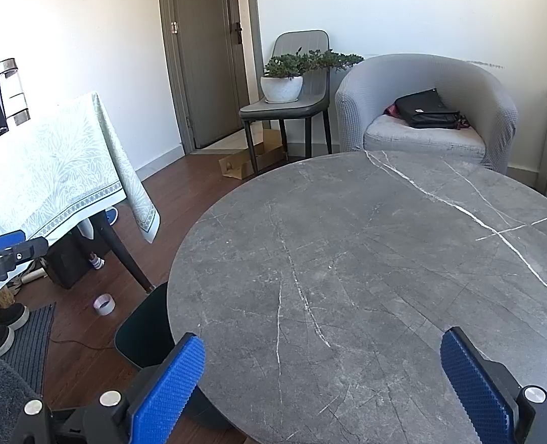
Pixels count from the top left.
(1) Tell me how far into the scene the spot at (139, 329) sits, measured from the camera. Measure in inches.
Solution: Estimated at 23.5 inches.
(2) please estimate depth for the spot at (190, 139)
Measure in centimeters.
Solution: Looks like 246.9 centimeters.
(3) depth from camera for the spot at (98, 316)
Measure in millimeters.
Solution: Its depth is about 993 millimeters.
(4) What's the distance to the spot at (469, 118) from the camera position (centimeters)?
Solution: I'd estimate 108.5 centimeters.
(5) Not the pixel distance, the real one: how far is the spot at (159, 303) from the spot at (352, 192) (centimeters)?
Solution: 49.5 centimeters or so.
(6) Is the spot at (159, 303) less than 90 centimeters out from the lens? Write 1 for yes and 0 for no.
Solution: 1
